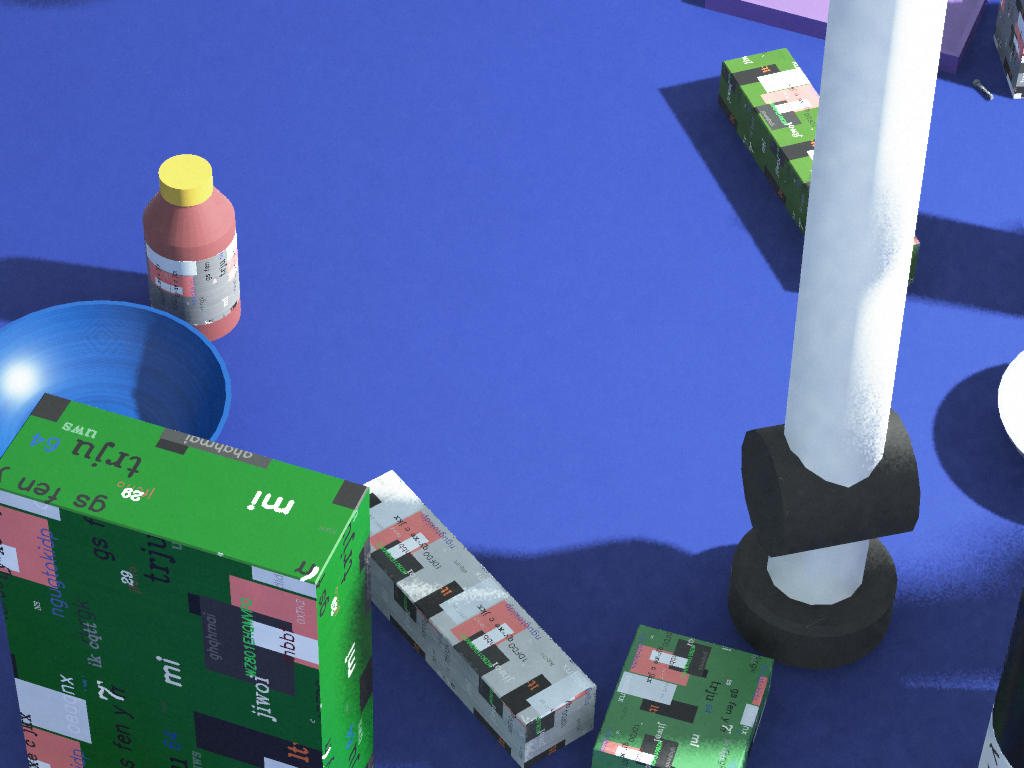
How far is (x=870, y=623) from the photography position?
4.687 feet

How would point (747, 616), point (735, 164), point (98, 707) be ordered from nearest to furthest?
point (98, 707)
point (747, 616)
point (735, 164)

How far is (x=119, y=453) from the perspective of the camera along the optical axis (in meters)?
1.245

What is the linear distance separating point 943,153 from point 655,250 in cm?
21.1

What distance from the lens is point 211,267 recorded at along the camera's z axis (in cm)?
156.6

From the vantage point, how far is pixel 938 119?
1.766 m

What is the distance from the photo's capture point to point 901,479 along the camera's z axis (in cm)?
137.4

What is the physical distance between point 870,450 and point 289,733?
0.321 meters

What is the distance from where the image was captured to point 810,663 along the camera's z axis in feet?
4.716

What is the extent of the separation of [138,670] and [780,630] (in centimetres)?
34.6

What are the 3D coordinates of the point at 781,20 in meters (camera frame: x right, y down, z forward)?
(0.180, -0.243, 1.823)

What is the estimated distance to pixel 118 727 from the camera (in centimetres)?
132.9

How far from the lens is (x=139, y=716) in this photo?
4.316 feet

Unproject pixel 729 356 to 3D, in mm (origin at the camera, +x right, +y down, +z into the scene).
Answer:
(128, -16, 1609)

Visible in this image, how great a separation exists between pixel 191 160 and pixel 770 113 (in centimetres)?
38.2

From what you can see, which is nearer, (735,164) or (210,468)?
(210,468)

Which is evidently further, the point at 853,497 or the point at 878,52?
the point at 853,497
